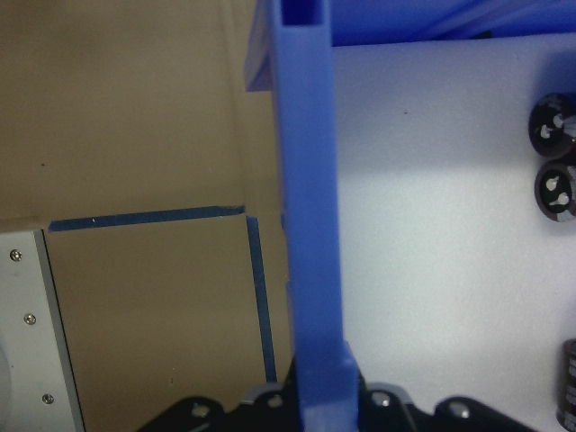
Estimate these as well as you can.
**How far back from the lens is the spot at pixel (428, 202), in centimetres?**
I'd estimate 21.5cm.

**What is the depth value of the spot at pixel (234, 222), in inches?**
The depth is 14.7in.

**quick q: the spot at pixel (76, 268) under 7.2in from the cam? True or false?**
False.

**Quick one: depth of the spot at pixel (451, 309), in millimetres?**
Somewhere near 224mm.

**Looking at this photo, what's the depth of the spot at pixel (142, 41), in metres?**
Looks like 0.349m.

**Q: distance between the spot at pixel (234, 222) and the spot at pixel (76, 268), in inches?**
Just about 6.0in.

